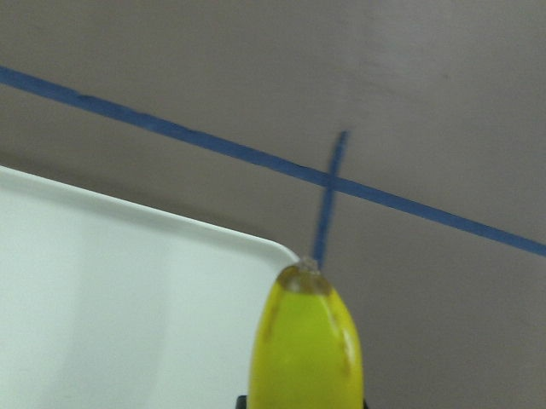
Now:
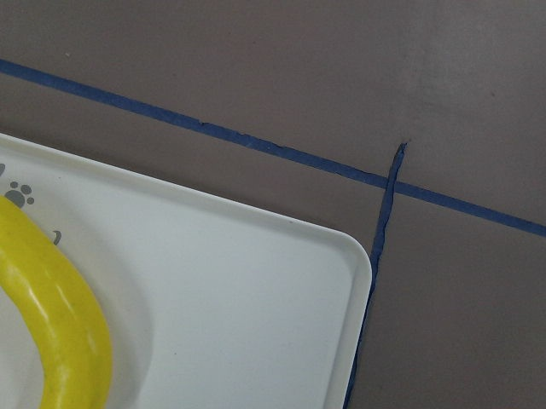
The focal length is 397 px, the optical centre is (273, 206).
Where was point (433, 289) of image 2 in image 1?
[378, 303]
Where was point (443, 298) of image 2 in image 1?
[388, 314]
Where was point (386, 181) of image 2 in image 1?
[325, 178]
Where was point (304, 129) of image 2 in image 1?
[224, 109]
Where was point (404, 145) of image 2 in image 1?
[345, 133]
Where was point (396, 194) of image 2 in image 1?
[337, 193]
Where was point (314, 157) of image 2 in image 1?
[236, 145]
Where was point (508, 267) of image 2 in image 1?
[459, 274]
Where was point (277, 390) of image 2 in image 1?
out of view
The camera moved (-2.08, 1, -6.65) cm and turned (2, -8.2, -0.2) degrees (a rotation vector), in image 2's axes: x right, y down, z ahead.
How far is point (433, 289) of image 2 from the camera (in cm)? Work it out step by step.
Match in image 1: (378, 303)
Lens distortion: small
Without the rotation = (378, 303) rotated by (-2, 8.2, 0.2) degrees = (443, 324)
Disparity in y = 324 - 289 = 35 px
Pixels from centre = 324 - 206 = 118 px
Depth = (focal length * move down - pixels from centre * move ahead) / disparity = (397 * 1 - 118 * (-6.65)) / 35 = (397 - (-784.7)) / 35 = 1181.7 / 35 = 33.8 cm
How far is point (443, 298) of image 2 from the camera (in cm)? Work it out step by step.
Match in image 1: (388, 314)
Lens distortion: small
Without the rotation = (388, 314) rotated by (-2, 8.2, 0.2) degrees = (454, 336)
Disparity in y = 336 - 298 = 38 px
Pixels from centre = 336 - 206 = 130 px
Depth = (focal length * move down - pixels from centre * move ahead) / disparity = (397 * 1 - 130 * (-6.65)) / 38 = (397 - (-864.5)) / 38 = 1261.5 / 38 = 33.2 cm
